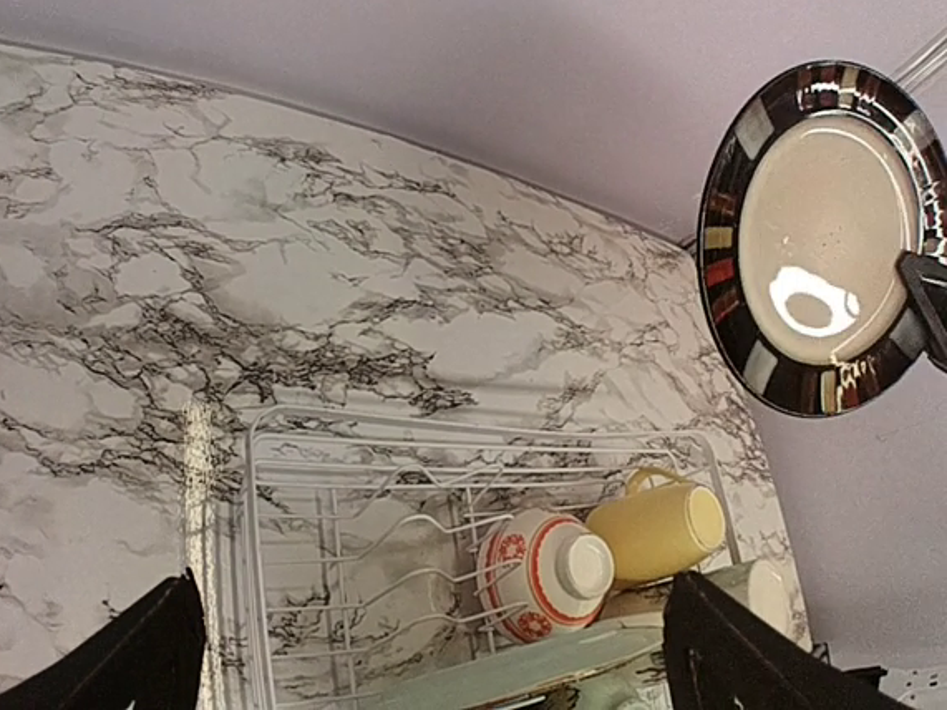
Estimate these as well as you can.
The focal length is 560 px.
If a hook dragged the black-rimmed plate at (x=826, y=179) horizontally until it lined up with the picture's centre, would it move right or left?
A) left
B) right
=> A
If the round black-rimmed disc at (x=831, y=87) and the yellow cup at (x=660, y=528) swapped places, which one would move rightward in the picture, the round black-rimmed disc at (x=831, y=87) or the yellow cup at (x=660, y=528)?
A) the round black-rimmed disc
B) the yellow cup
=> B
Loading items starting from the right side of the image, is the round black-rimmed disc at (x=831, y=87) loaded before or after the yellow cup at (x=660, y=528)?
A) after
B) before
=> B
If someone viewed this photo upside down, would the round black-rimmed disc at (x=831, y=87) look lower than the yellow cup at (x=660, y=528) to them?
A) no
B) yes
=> B
